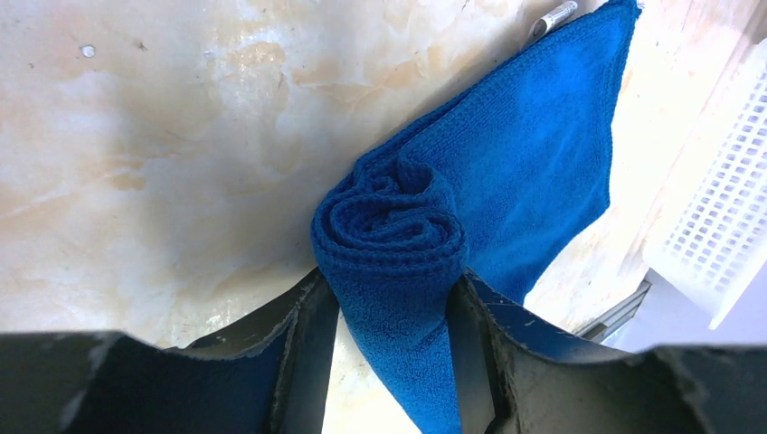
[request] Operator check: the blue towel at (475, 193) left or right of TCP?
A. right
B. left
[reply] A
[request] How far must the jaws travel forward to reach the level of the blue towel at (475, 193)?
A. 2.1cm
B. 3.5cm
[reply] B
